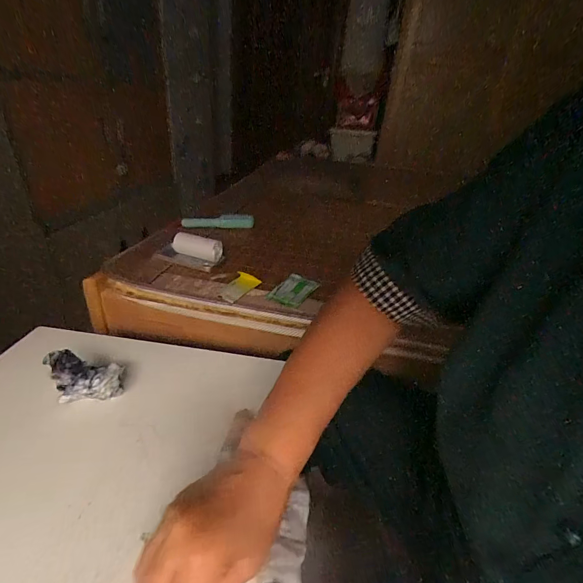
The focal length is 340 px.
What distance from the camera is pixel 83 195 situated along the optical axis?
626 millimetres

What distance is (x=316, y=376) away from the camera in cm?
29.5

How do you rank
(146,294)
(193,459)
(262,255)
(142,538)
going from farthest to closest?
(262,255) > (146,294) > (193,459) > (142,538)

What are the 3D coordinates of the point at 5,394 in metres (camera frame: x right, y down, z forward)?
(-0.337, 0.121, 0.399)

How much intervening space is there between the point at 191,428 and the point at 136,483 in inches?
3.04

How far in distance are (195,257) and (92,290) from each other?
202mm

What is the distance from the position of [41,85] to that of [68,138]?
10.3 centimetres

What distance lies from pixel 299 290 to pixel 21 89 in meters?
0.491

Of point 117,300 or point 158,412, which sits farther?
point 117,300

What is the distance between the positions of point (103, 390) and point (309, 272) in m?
0.488

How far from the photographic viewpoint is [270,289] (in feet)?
2.135

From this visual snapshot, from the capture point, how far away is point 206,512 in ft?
0.745

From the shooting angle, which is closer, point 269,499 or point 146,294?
point 269,499

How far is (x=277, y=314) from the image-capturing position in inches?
23.64

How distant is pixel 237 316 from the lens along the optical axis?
61.6 centimetres

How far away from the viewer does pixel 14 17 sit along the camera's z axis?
0.321 metres

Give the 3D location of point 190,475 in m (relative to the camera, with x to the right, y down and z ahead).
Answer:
(-0.100, 0.183, 0.338)

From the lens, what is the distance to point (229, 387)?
0.439 m

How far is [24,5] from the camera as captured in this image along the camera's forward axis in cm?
30.2

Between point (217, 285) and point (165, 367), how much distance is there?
0.720 feet

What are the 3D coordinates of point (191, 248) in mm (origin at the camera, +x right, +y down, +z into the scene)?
(-208, -89, 705)

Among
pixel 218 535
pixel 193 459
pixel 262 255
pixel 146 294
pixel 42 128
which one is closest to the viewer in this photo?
pixel 218 535

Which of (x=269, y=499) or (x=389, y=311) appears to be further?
(x=389, y=311)
